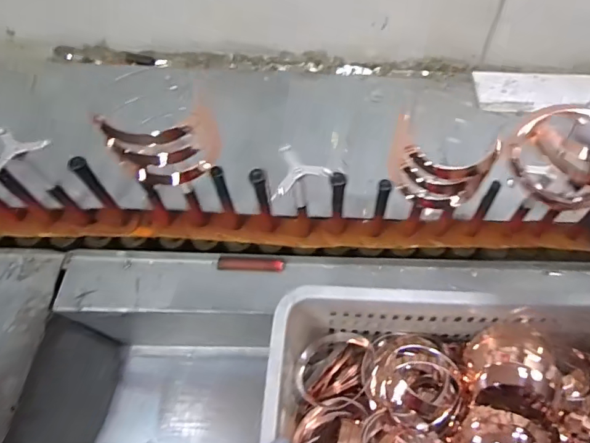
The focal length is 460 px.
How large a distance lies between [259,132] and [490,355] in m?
0.588

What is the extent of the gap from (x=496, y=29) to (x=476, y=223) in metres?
0.378

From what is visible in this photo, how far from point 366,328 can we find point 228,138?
1.567 ft

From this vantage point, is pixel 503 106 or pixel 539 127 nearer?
pixel 539 127

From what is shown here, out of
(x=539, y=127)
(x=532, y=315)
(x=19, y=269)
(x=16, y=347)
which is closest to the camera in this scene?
(x=539, y=127)

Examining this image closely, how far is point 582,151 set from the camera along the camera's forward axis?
44.8 cm

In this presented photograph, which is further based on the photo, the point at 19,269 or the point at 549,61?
the point at 549,61

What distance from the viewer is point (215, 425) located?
78.1cm

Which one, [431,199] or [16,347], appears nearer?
[431,199]

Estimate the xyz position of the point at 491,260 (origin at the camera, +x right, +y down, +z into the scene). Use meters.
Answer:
(0.318, 0.063, 0.711)

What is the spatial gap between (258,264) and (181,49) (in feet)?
1.600

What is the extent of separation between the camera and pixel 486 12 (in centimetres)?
76.2

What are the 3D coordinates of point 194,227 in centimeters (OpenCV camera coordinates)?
(-14.5, 0.8, 72.2)

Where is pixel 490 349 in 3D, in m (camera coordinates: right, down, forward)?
(0.260, 0.169, 0.588)

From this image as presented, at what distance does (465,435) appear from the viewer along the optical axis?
55.6 centimetres

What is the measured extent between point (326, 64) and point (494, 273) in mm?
513

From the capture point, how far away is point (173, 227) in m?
0.725

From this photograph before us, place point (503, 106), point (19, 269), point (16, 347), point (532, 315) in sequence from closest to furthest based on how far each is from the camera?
point (532, 315) < point (16, 347) < point (19, 269) < point (503, 106)

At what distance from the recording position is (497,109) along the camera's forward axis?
0.815 meters

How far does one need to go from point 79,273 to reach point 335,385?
39.6 cm

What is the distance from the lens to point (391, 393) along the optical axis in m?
0.604

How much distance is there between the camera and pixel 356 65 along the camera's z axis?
2.951 feet

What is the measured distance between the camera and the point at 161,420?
0.794 meters
